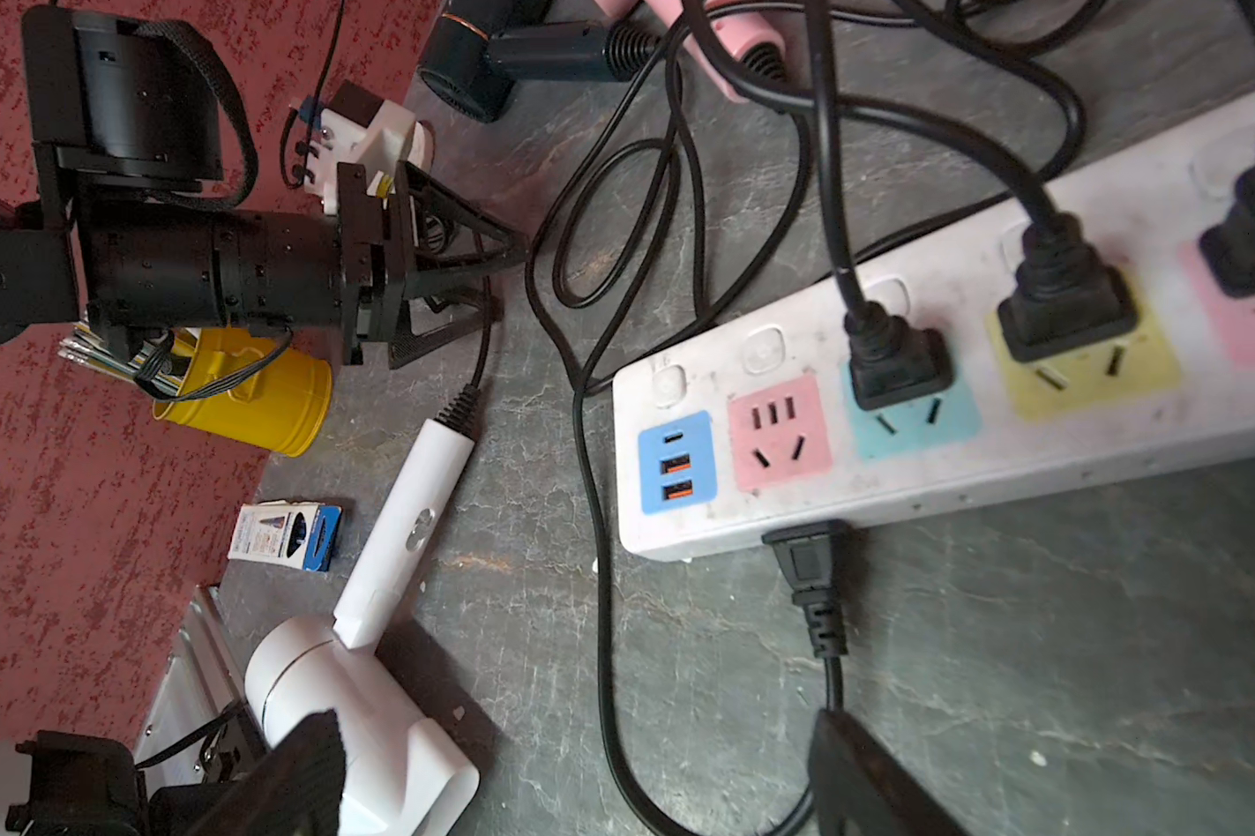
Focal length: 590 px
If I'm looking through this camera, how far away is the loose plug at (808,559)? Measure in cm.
20

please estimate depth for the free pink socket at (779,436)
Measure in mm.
207

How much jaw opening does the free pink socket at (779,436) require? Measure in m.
0.03

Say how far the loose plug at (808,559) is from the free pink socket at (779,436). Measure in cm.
4

